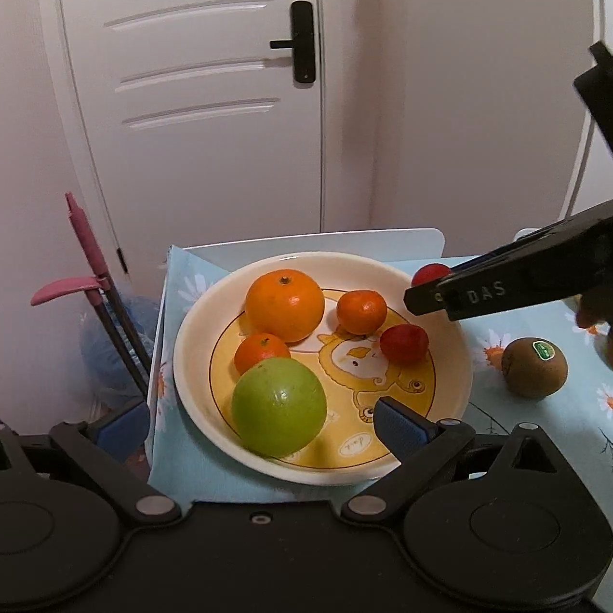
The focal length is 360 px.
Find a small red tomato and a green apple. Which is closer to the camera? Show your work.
Small red tomato: at (404, 344), depth ≈ 23.1 cm
Green apple: at (278, 400), depth ≈ 17.7 cm
Depths: 17.7 < 23.1
Closer to the camera: green apple
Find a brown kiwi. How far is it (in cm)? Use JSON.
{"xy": [535, 368], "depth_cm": 20.0}
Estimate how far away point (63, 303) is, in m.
0.931
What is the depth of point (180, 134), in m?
1.003
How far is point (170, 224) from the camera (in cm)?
122.2
